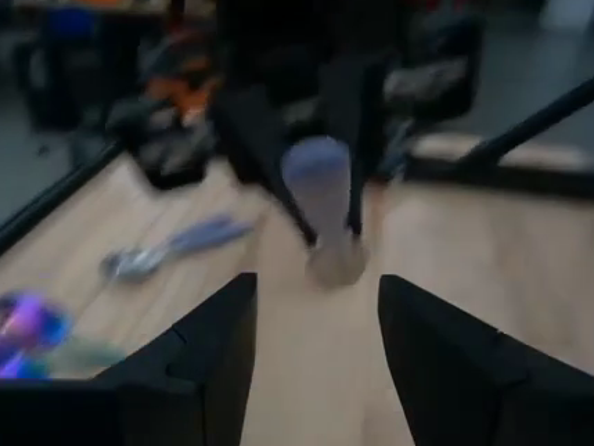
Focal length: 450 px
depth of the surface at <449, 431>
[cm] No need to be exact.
Around 7 centimeters.
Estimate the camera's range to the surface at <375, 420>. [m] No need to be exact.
I'd estimate 0.33 meters.
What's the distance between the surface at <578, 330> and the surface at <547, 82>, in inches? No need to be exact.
About 141 inches apart.
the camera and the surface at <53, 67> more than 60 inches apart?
Yes.
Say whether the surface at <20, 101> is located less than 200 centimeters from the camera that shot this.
No.
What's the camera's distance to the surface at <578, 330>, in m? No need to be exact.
0.41 meters or so.
